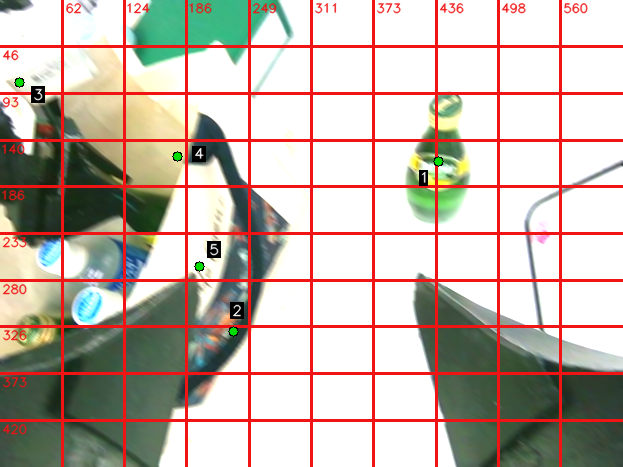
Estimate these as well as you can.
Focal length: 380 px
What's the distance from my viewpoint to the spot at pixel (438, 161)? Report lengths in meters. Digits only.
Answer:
0.332
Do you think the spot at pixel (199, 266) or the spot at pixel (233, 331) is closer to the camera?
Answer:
spot at pixel (199, 266)
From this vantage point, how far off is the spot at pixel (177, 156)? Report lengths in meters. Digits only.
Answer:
0.428
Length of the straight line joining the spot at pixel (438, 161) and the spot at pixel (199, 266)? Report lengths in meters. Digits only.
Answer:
0.219
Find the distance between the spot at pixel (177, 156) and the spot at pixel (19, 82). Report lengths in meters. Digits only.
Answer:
0.229
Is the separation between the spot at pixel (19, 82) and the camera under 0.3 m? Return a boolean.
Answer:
true
